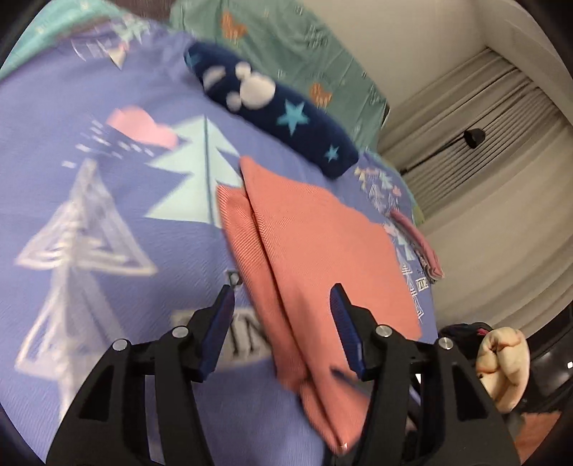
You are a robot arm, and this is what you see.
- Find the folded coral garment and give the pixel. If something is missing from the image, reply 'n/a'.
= <322, 251>
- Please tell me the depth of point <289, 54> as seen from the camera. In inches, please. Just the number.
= 29.8
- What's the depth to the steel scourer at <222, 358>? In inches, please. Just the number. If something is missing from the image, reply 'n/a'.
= n/a
